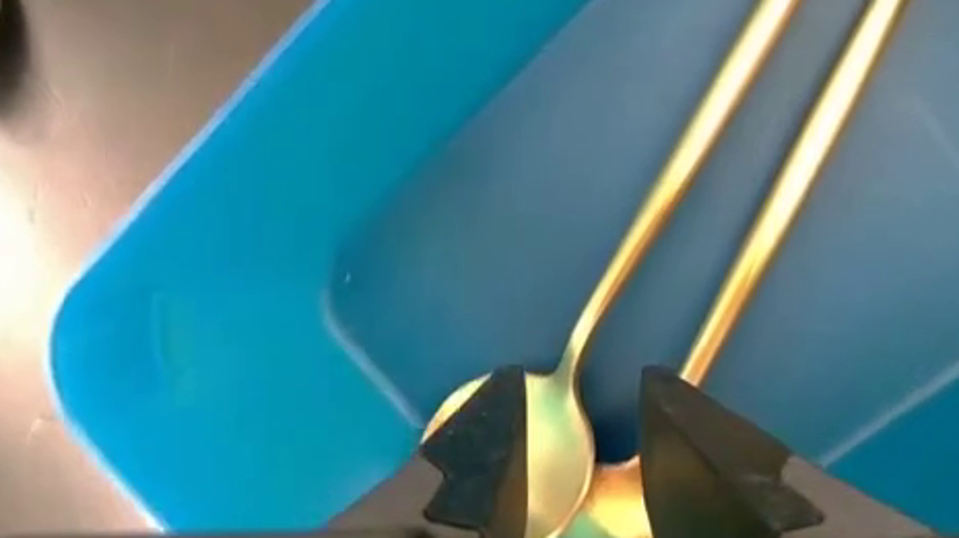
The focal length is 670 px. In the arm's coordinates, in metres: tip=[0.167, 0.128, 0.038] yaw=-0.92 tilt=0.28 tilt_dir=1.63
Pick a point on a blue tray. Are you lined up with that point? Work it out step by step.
Blue tray: at (217, 310)
Spot straight below the gripper: (614, 334)
Error right in the picture ≈ -0.071 m
Error up in the picture ≈ 0.010 m
Picture right, in the arm's axes = (cos(yaw), sin(yaw)) = (cos(-0.92), sin(-0.92)) = (0.606, -0.796)
Picture up, in the arm's axes = (-sin(yaw), cos(yaw)) = (0.796, 0.606)
Move = error right × picture right + error up × picture up = -0.071 × (0.606, -0.796) + 0.010 × (0.796, 0.606) = (-0.035, 0.063) m
Target = tip + move = (0.167, 0.128) + (-0.035, 0.063) = (0.132, 0.191) m
Distance to move = √((-0.035)² + 0.063²) = 0.072 m
Lined up (within 0.02 m)? 0.072 ≥ 0.02, so no
